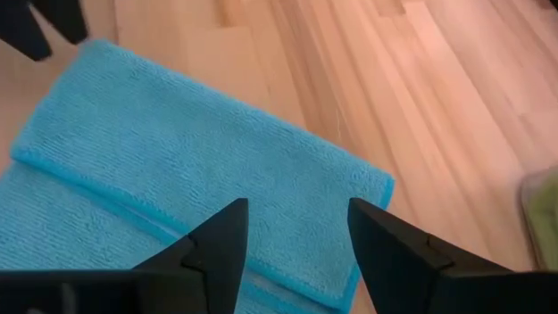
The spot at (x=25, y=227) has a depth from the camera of 0.146 m.
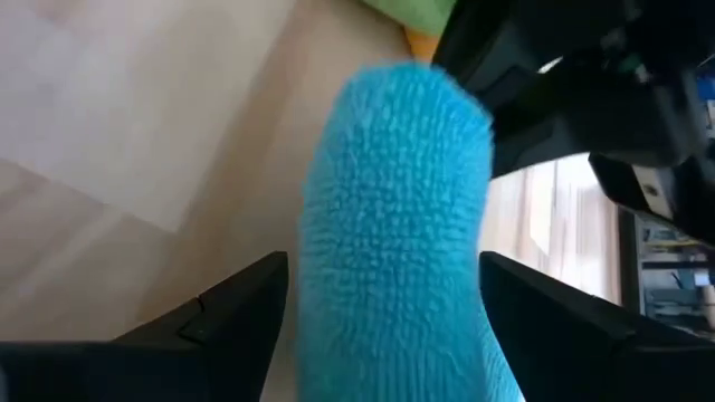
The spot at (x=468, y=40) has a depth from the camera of 0.104 m.
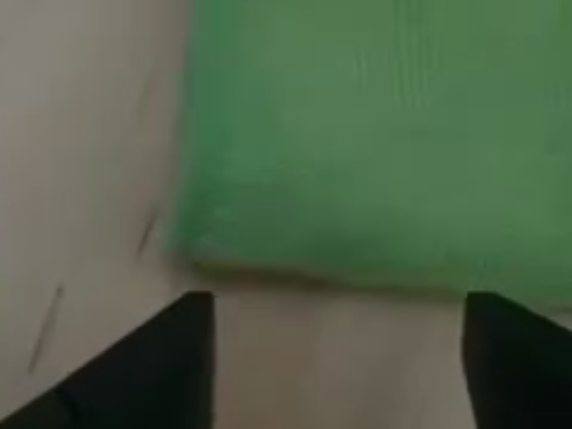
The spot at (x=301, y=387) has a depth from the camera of 0.127 m.
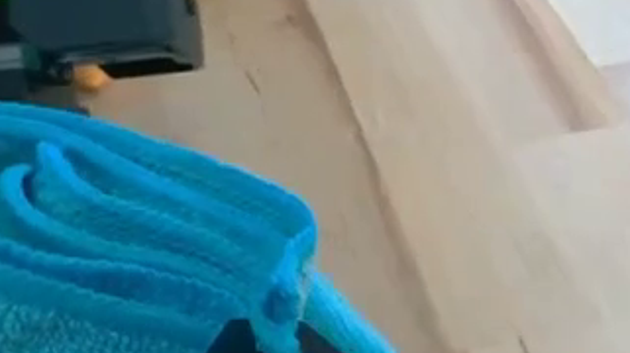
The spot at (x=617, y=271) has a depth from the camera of 0.202 m.
